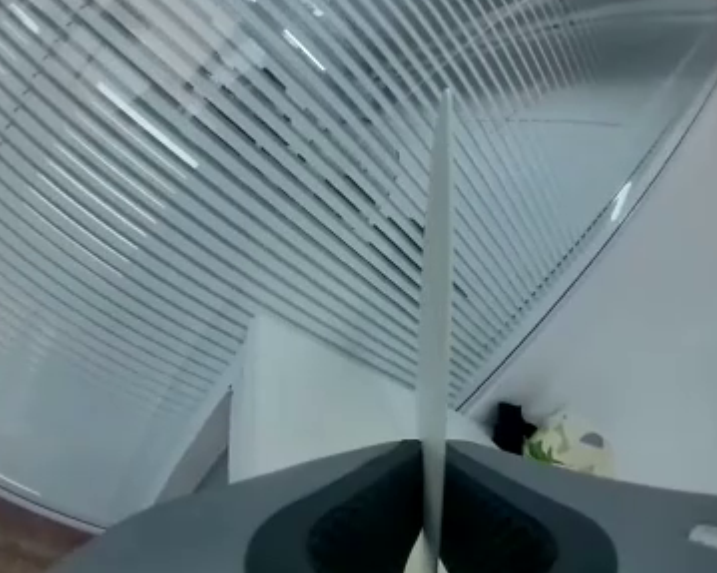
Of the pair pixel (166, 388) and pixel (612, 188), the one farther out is pixel (612, 188).
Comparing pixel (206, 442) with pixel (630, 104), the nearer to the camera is pixel (206, 442).
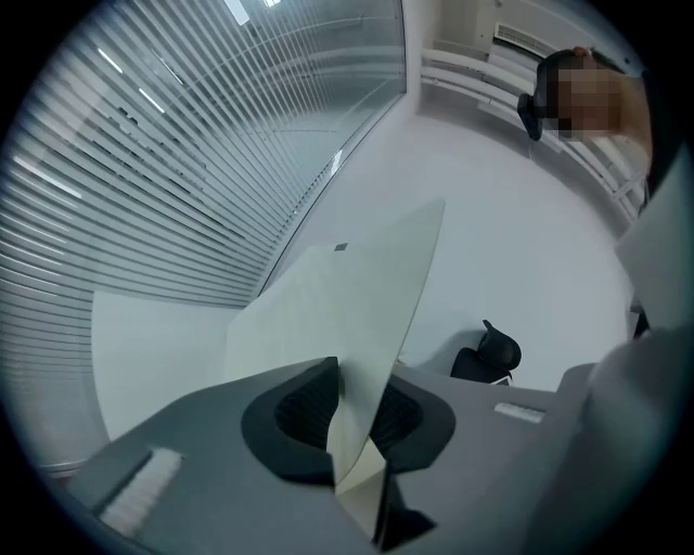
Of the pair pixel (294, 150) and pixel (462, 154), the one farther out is pixel (462, 154).
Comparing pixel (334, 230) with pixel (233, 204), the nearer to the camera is pixel (233, 204).
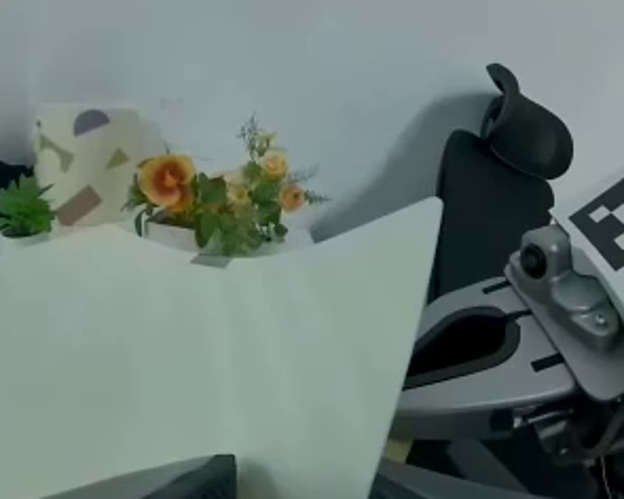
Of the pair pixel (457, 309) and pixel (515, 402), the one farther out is pixel (457, 309).
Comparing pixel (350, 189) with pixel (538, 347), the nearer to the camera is pixel (538, 347).
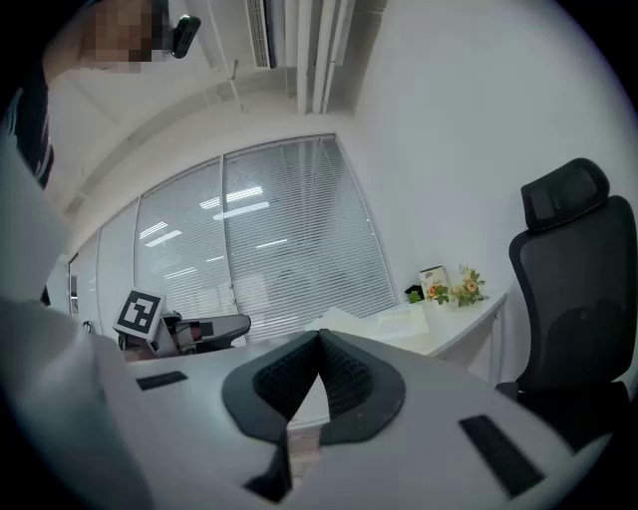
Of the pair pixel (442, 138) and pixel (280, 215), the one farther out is pixel (280, 215).
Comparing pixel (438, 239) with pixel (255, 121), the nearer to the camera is pixel (438, 239).
